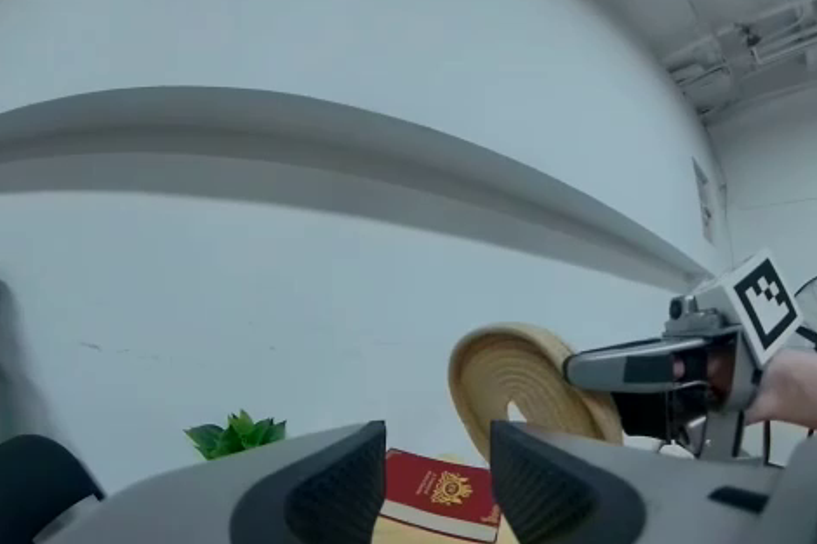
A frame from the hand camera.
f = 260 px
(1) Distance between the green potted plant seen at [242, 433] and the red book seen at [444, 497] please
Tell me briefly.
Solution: Around 17.1 inches, point to point.
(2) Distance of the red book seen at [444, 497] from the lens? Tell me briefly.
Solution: 16.9 inches.
